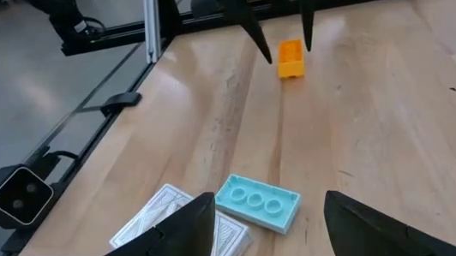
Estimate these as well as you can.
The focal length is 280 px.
camera depth of the light-blue block at column 258, row 202 = 22.1 cm
the light-blue block at column 258, row 202 actual length = 6.6 cm
